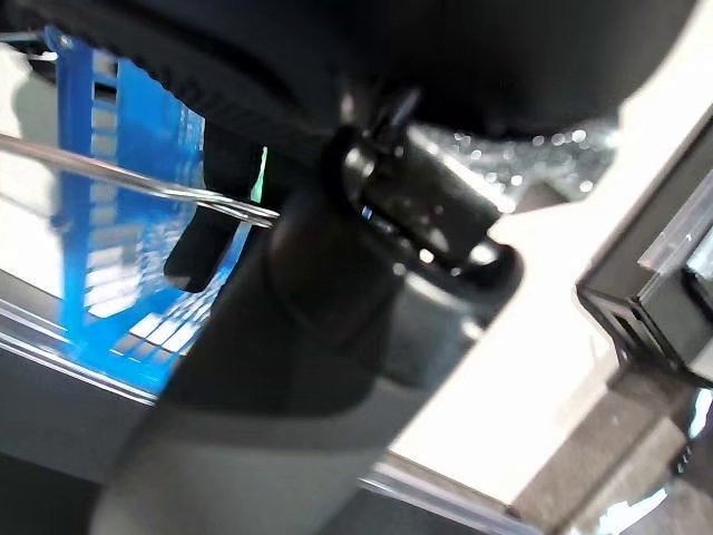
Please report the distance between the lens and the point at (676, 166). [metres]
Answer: 0.717
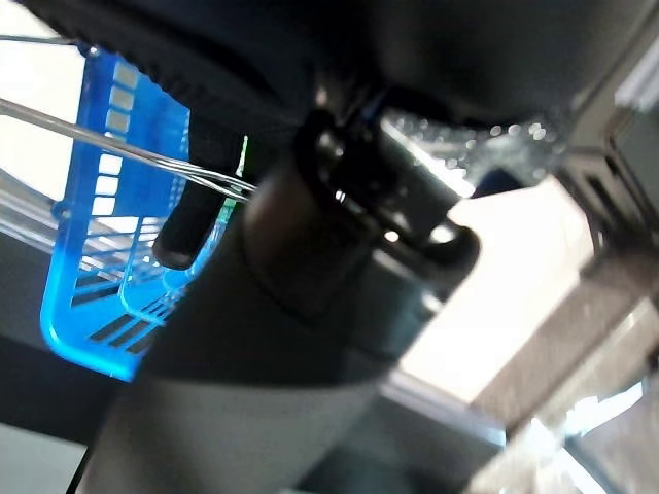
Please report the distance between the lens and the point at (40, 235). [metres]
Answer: 0.369
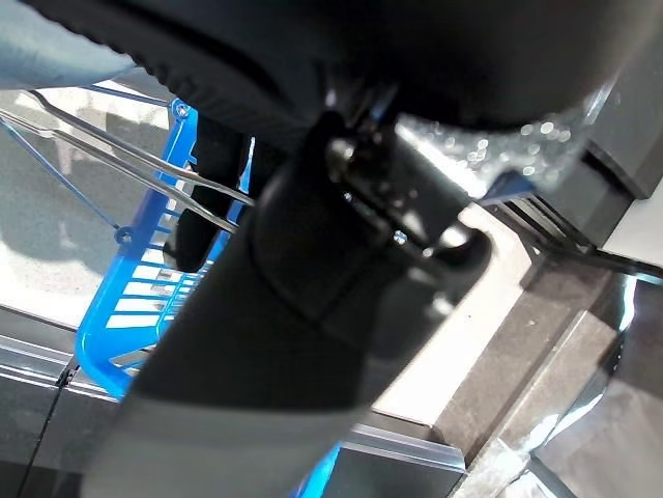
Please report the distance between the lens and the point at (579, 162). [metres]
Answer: 0.519
